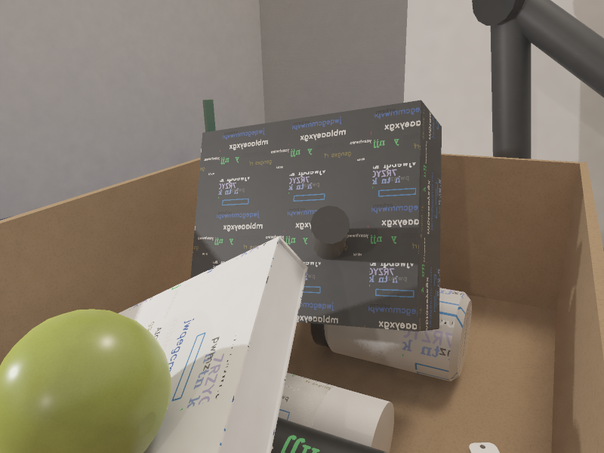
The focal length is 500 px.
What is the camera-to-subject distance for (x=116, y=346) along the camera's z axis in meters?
0.210

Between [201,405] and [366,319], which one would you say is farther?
[366,319]

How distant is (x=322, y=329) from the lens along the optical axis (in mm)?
464

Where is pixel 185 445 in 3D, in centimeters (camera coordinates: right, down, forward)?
(-5.2, 9.7, 22.2)

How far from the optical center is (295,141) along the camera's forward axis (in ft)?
1.400

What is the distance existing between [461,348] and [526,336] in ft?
0.416

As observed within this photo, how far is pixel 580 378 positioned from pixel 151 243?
40.2 centimetres

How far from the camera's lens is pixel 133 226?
49.2 cm

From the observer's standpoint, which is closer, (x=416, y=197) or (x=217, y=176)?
(x=416, y=197)

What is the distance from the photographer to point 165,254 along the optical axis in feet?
1.774

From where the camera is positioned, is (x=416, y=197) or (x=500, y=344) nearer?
(x=416, y=197)

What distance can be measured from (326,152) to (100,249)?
0.740 ft

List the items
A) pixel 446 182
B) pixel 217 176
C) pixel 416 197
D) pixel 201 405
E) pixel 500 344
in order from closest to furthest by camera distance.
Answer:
pixel 201 405 → pixel 416 197 → pixel 217 176 → pixel 500 344 → pixel 446 182

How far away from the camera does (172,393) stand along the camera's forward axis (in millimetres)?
258

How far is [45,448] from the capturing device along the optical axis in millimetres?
191

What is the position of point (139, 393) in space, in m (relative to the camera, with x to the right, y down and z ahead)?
(-0.068, 0.070, 0.208)

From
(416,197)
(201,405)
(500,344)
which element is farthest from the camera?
(500,344)

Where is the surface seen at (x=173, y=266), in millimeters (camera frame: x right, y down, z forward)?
(-142, 45, 554)

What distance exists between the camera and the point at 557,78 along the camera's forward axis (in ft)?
2.424

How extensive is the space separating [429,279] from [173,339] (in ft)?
0.637

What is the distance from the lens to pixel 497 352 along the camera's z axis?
1.597 ft

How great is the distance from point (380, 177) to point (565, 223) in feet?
0.866

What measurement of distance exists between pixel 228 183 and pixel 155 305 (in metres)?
0.145
